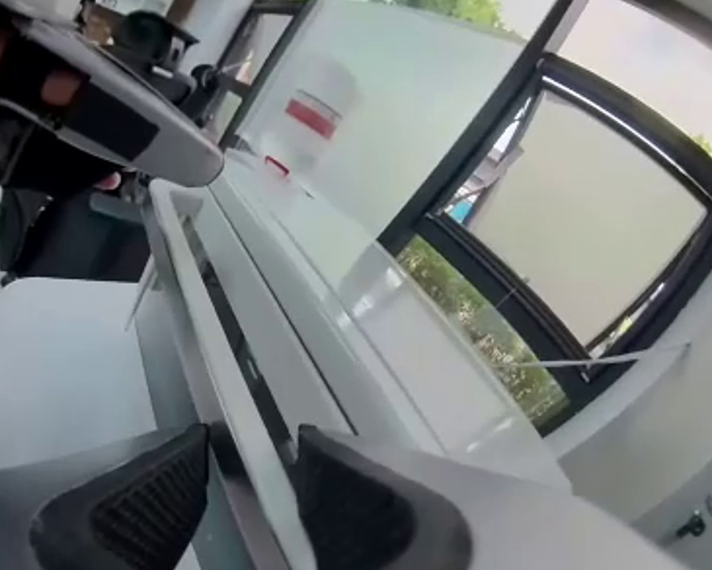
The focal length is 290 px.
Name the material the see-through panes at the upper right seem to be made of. Glass
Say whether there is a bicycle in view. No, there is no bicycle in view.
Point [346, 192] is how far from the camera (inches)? 58.9 in
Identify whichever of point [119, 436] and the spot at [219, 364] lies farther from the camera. Point [119, 436]
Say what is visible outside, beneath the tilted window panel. Green leafy plants
